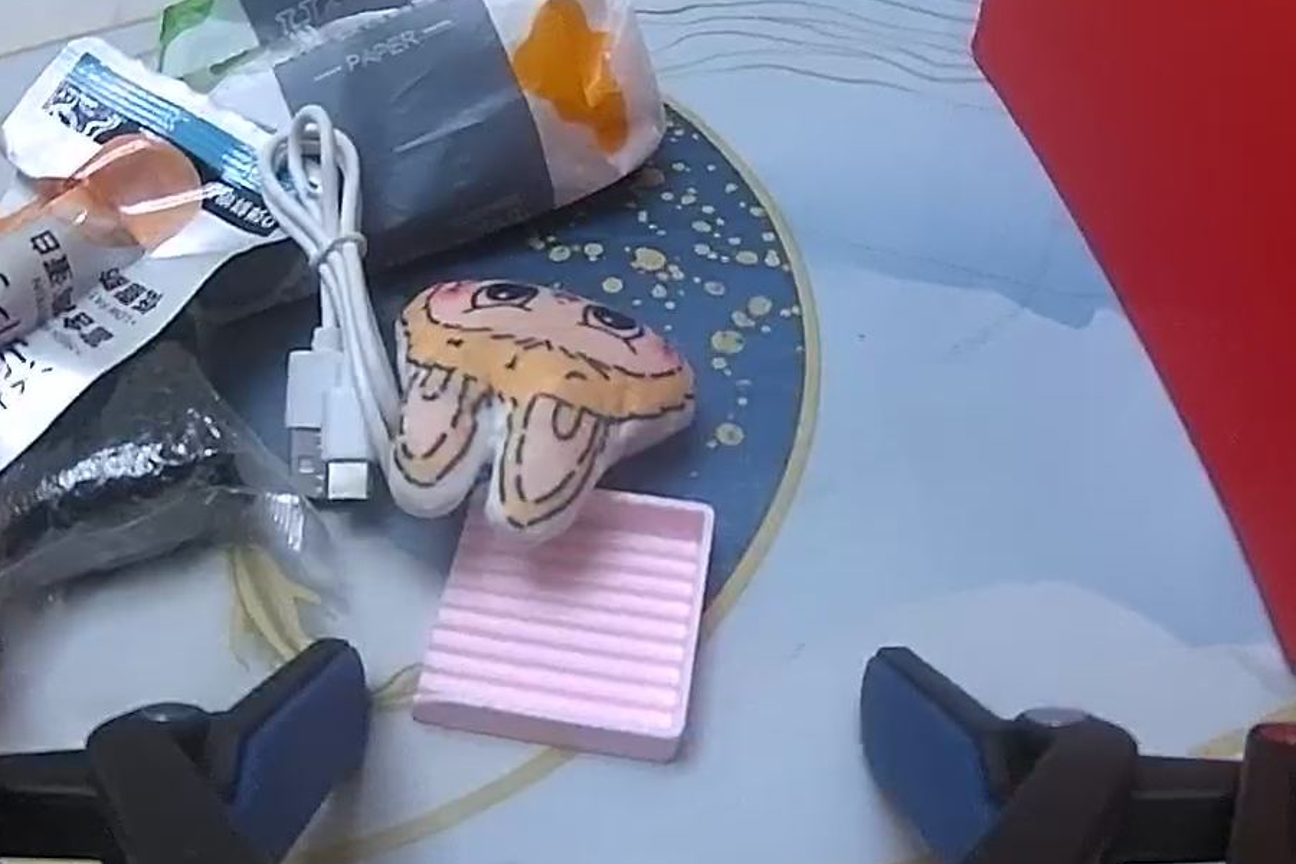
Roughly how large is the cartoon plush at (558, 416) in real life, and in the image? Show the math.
Physical size ≈ 4.4 cm
Opposite edges: (402, 384), (663, 438)
Apparent size = sqrt((663 - 402)^2 + (438 - 384)^2) = 267 px
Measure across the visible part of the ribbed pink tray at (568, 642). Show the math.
Physical size ≈ 4.2 cm
Opposite edges: (442, 598), (697, 634)
Apparent size = sqrt((697 - 442)^2 + (634 - 598)^2) = 258 px
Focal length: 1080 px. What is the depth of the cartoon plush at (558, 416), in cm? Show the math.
Distance = focal length * physical size / apparent size = 1080 * 4.4 / 267 = 17.8 cm
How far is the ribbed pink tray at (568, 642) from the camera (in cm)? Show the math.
Distance = focal length * physical size / apparent size = 1080 * 4.2 / 258 = 17.6 cm
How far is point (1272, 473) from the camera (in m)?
0.173
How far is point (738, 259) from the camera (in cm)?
23.2
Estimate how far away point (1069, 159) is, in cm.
24.6
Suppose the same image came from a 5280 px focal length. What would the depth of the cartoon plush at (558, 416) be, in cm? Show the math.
Distance = focal length * physical size / apparent size = 5280 * 4.4 / 267 = 87.0 cm
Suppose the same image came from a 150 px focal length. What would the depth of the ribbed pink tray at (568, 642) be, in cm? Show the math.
Distance = focal length * physical size / apparent size = 150 * 4.2 / 258 = 2.4 cm
